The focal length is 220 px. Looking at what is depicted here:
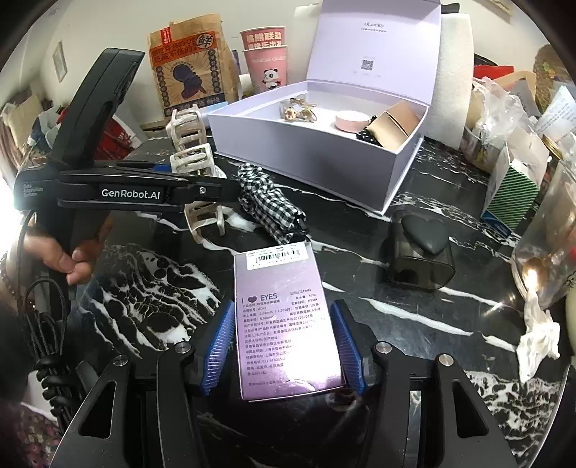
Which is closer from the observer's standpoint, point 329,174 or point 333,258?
point 333,258

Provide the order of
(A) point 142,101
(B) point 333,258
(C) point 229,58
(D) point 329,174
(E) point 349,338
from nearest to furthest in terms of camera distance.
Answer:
(E) point 349,338
(B) point 333,258
(D) point 329,174
(C) point 229,58
(A) point 142,101

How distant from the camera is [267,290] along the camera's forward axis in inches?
4.89

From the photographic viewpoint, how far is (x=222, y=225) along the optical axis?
168mm

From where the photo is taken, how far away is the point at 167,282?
0.15 m

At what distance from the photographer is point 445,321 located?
11.2 cm

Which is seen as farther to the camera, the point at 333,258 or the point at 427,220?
the point at 333,258

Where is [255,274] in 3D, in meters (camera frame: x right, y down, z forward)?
(-0.017, 0.017, 0.132)

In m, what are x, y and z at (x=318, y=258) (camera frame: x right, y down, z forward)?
(0.024, 0.009, 0.154)

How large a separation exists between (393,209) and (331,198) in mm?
58

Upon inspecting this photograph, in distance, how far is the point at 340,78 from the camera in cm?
28.9

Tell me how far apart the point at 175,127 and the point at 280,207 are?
0.13 meters

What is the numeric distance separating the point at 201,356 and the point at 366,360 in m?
0.06

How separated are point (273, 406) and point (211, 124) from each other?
0.29 m

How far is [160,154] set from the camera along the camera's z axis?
30.7 centimetres

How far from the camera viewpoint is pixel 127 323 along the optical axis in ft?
0.43

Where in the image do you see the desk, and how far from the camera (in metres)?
(360, 259), 0.150 metres

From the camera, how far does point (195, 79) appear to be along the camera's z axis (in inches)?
12.52
